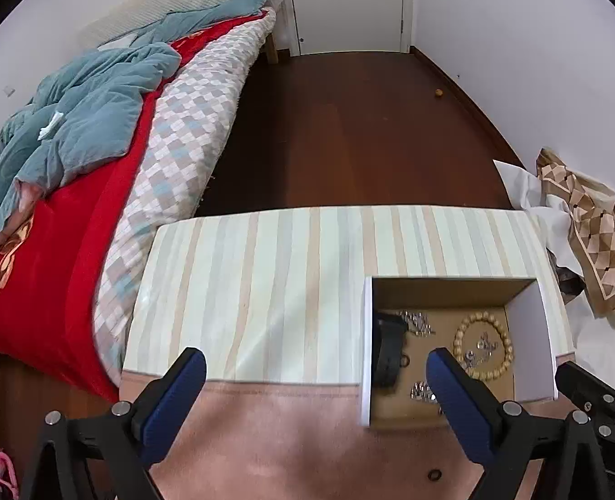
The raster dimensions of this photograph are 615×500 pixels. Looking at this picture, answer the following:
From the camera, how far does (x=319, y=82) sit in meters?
1.463

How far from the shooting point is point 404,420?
0.217 metres

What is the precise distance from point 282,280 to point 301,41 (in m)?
2.123

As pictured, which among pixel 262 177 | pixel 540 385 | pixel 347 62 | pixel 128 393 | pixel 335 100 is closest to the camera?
pixel 540 385

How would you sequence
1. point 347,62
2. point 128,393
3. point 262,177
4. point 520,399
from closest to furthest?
point 520,399 < point 128,393 < point 262,177 < point 347,62

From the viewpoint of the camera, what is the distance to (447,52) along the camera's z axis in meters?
1.233

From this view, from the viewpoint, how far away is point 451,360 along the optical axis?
9.4 centimetres

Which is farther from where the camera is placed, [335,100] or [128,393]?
[335,100]

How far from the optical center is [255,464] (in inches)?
8.12

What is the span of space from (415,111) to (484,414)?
148.0 cm

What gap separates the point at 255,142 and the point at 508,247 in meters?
1.116

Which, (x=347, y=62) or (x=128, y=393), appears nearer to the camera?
(x=128, y=393)

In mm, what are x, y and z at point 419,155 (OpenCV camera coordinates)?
(458, -396, 1041)

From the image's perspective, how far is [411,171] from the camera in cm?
99.6

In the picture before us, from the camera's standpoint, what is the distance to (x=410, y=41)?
163.7cm

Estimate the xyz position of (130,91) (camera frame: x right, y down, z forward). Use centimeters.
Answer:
(-39.6, -36.3, 45.5)

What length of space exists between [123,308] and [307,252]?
24.8 cm

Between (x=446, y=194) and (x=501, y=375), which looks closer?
(x=501, y=375)

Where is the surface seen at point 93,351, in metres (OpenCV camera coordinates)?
(-0.272, 0.121, 0.255)

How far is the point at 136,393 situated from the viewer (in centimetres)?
25.0

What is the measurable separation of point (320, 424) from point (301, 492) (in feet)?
0.250

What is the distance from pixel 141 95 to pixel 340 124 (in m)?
0.903

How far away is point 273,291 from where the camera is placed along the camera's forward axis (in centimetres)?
30.1
